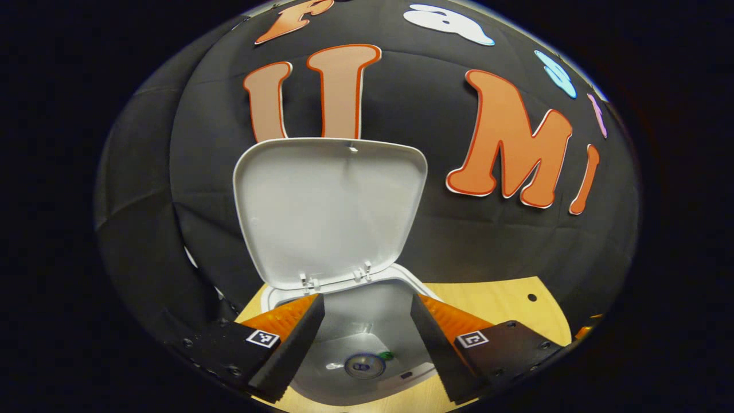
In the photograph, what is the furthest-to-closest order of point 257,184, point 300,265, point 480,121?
point 480,121 → point 300,265 → point 257,184

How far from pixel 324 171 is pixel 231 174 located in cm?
40.6

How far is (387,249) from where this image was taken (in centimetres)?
28.7

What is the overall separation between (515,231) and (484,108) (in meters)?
0.397

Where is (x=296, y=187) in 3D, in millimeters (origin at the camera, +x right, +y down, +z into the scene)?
(-67, -25, 160)

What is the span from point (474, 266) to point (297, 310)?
582 millimetres

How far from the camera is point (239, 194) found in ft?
0.429

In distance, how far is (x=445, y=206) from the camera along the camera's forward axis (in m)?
0.391

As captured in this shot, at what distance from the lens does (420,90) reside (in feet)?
0.857

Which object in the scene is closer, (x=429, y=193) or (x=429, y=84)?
(x=429, y=84)

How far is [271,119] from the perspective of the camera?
1.024 ft

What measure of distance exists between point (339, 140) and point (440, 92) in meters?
0.267

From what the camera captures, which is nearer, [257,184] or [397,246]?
[257,184]

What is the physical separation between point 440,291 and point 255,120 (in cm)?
81.1

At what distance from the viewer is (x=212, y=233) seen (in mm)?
468

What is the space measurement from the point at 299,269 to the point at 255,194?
0.133 metres

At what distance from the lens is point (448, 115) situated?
11.09 inches

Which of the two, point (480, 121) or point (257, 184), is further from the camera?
point (480, 121)

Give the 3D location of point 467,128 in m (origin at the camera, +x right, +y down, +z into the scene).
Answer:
(0.196, -0.186, 0.289)

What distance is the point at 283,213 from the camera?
0.168 m

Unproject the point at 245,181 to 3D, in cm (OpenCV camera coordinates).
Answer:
(-10.5, -2.9, 13.0)

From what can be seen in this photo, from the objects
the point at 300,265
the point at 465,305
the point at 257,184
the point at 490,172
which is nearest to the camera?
the point at 257,184

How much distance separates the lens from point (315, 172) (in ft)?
0.528
